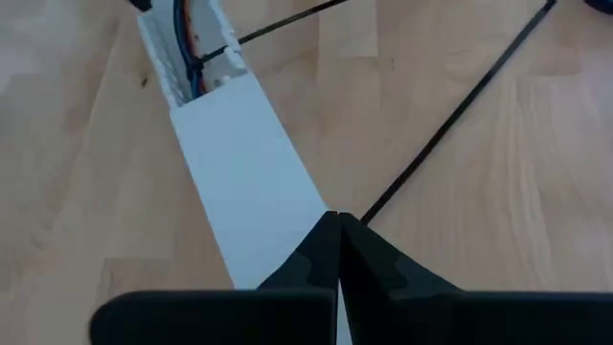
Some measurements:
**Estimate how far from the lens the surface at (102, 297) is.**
0.191 m.

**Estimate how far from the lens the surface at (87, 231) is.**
0.208 m.

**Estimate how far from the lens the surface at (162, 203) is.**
0.208 m.

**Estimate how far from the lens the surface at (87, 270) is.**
0.198 m.

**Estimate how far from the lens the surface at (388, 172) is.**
0.194 m.

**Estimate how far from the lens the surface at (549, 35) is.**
0.213 m.

